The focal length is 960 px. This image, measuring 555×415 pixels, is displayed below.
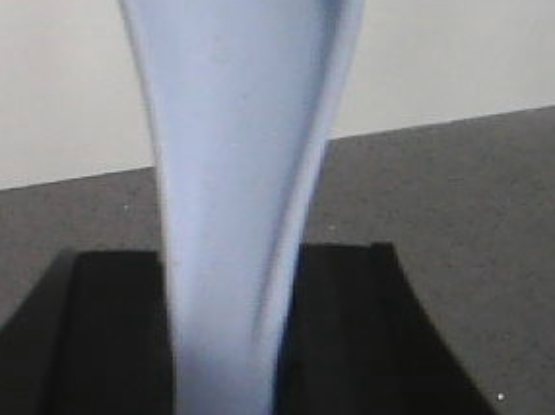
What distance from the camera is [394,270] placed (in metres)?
0.118

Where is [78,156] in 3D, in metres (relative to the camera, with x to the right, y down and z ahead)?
(-0.156, -0.039, 0.747)

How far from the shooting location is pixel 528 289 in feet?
2.125

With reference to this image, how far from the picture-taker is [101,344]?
4.04 inches

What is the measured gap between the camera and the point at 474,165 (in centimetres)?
77.4

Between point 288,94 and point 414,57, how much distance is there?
69.2 cm

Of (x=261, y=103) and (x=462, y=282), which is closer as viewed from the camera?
(x=261, y=103)

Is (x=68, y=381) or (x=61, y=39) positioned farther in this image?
(x=61, y=39)

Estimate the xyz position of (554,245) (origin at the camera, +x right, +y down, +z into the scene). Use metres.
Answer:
(0.190, 0.024, 0.687)

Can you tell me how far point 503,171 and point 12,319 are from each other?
69.7 centimetres

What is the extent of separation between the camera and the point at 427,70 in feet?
2.628

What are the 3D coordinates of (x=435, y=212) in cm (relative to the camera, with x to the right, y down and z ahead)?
(11.5, 0.3, 71.8)

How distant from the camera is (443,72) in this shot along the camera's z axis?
80.6 centimetres

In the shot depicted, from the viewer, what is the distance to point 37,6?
2.201 ft

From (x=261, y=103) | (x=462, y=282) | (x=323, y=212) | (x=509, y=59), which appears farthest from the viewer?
(x=509, y=59)

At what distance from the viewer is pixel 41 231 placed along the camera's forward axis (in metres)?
0.696

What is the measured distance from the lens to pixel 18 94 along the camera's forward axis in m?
0.704

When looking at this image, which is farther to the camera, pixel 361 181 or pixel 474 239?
pixel 361 181

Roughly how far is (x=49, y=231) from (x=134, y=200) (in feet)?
0.227

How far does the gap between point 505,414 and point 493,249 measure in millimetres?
153

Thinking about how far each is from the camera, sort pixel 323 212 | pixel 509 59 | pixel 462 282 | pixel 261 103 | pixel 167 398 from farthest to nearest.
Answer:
pixel 509 59 > pixel 323 212 > pixel 462 282 > pixel 261 103 > pixel 167 398
